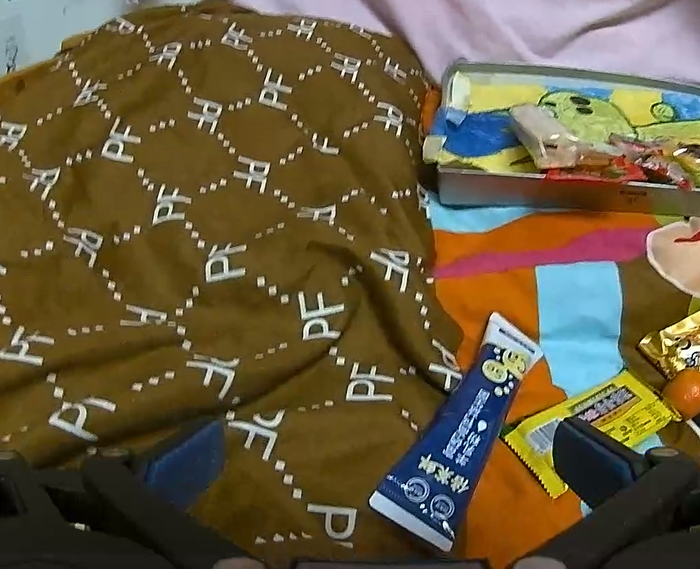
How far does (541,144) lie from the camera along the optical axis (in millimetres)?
386

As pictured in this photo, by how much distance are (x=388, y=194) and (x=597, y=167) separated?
18.1 cm

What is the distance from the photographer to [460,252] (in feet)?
1.300

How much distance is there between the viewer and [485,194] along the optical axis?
1.361 feet

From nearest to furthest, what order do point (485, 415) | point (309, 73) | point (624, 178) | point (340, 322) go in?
point (485, 415)
point (340, 322)
point (624, 178)
point (309, 73)

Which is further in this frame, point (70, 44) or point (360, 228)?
point (70, 44)

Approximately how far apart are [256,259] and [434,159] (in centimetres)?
18.5

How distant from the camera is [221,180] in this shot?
0.365 metres

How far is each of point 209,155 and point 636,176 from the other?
1.106ft

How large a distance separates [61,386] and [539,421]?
0.260 meters

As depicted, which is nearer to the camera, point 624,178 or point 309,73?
point 624,178

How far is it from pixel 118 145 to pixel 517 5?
0.473 meters

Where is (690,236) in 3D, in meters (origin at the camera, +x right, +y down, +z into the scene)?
(0.261, -0.039, 0.331)

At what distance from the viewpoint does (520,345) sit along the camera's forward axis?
0.316 meters

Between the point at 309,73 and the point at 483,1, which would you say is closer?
the point at 309,73

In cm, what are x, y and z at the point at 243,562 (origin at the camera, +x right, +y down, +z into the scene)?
(-1.5, 3.8, 6.2)

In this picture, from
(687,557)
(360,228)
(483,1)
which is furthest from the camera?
(483,1)

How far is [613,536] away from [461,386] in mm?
224

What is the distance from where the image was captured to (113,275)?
295mm

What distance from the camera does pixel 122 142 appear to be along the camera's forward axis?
1.138 feet

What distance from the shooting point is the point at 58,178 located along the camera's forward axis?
311 millimetres

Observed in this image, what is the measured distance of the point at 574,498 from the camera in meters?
0.242

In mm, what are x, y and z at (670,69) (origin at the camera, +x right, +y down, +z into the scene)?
(404, -281, 522)
